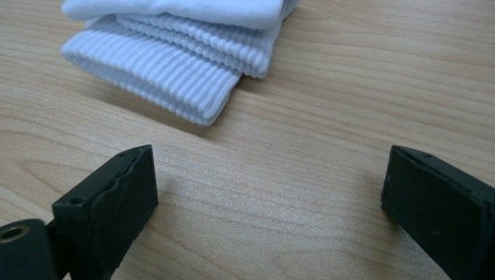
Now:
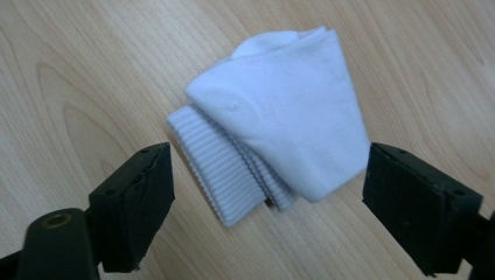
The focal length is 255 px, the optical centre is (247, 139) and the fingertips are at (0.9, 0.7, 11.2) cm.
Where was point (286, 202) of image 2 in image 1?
[257, 54]
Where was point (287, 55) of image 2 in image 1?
out of view
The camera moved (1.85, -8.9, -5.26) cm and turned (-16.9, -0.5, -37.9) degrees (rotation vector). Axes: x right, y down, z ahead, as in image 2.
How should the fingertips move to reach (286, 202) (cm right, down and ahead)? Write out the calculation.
In image 1: (257, 54)
Lens distortion: small
Corrected for the turn = (257, 54) rotated by (16.9, 0.5, 37.9) degrees = (345, -5)
Parallax in y = -5 - 202 = -207 px
Pixels from centre = -5 - 139 = -144 px
Depth = (focal length * move down - pixels from centre * move ahead) / parallax = (255 * (-8.9) - (-144) * (-5.26)) / (-207) = (-2269.5 - 757.44) / (-207) = -3026.94 / (-207) = 14.6 cm
Right of the camera = (x - centre x) * depth / focal length = (286 - 247) * 14.6 / 255 = 2.2 cm
Down from the camera = (y - centre y) * depth / focal length = (202 - 139) * 14.6 / 255 = 3.6 cm
From the fingertips = (right, down, depth) - fingertips = (2.2, 3.6, 14.6) - (0.9, 0.7, 11.2) = (1.3, 2.9, 3.4) cm
Would closing now pinch that exact spot? no
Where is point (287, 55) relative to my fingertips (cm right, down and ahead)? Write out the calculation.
In image 1: out of view, so can't triangulate
Estimated depth ≈ 14.3 cm
Right of the camera = (x - centre x) * depth / focal length = (287 - 247) * 14.3 / 255 = 2.2 cm
Down from the camera = (y - centre y) * depth / focal length = (55 - 139) * 14.3 / 255 = -4.7 cm
From the fingertips = (right, down, depth) - fingertips = (2.2, -4.7, 14.3) - (0.9, 0.7, 11.2) = (1.3, -5.4, 3.1) cm
Would closing now pinch that exact spot? no
